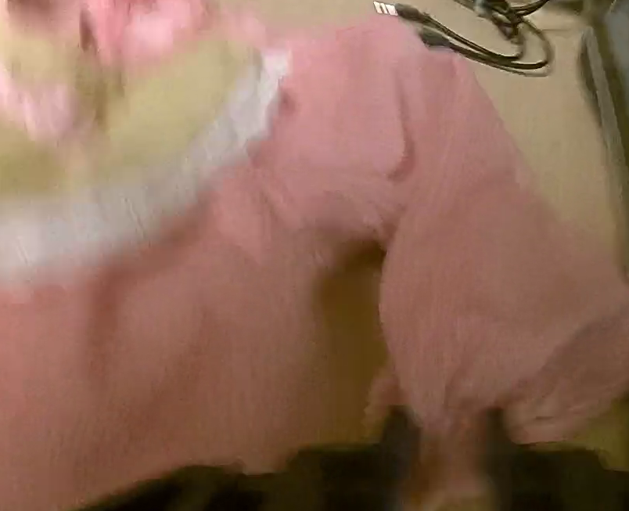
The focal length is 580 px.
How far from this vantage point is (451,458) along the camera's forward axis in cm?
14.0

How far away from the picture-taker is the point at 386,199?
21.2cm

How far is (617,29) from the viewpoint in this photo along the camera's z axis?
31.9cm

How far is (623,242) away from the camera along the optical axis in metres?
0.246

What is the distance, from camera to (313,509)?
78 millimetres

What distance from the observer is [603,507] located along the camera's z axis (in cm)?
6.9

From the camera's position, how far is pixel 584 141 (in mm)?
287

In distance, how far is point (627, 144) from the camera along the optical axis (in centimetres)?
28.0

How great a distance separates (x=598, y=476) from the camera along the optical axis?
0.079 m
